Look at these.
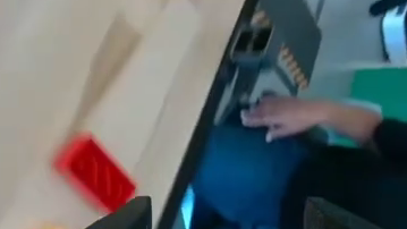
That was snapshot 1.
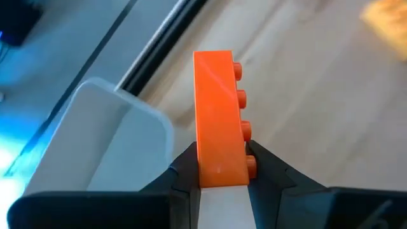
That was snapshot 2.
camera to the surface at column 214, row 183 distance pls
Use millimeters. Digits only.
78
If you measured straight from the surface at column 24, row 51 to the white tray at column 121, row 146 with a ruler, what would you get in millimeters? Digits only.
2420
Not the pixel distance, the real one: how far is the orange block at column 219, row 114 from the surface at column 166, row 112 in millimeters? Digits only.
199
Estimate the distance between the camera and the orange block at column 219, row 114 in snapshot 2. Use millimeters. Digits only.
88
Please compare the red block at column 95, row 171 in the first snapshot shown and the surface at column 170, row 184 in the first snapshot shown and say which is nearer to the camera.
red block at column 95, row 171 in the first snapshot shown
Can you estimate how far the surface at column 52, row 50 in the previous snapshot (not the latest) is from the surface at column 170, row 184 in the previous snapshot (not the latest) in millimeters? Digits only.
168
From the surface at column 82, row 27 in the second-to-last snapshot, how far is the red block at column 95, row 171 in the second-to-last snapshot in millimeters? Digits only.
113
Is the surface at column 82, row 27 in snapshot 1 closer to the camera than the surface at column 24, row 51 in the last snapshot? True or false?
True.
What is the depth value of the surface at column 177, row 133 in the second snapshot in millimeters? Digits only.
266
